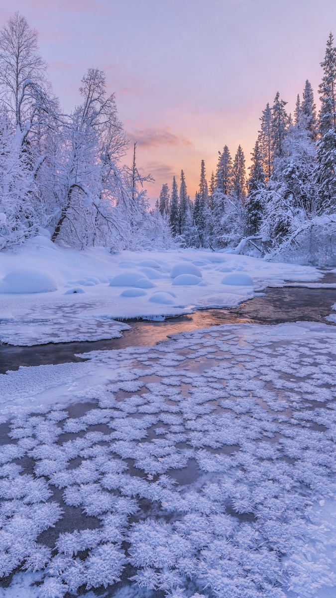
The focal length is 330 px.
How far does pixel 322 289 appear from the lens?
1132cm

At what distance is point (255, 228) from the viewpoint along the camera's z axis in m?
32.6

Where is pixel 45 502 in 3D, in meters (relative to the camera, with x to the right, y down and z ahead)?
(-0.68, 1.13, 1.83)

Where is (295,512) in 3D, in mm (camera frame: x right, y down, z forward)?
(680, 1135, 1758)

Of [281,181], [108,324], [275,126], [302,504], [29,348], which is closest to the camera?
[302,504]

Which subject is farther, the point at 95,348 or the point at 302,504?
the point at 95,348

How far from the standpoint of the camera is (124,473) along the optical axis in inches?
81.3

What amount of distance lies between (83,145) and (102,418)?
1400 cm

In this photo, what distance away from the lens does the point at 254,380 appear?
3604 mm

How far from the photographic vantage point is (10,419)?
2.72 m

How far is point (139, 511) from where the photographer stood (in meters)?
1.76

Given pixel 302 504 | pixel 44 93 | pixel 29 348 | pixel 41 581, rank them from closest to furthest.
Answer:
pixel 41 581 → pixel 302 504 → pixel 29 348 → pixel 44 93

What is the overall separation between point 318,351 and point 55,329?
4228 mm

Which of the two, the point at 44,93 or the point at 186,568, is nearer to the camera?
the point at 186,568

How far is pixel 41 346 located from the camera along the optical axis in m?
4.84

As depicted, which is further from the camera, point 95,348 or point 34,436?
point 95,348

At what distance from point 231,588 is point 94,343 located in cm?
405

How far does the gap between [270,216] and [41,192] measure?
14.6 meters

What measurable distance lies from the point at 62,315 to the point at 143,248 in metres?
14.0

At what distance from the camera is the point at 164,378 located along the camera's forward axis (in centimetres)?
365

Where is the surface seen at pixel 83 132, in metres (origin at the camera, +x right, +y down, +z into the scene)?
(-3.67, -7.19, 14.27)

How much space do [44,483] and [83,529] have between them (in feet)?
1.53

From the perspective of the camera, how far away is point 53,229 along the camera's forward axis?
47.7 ft
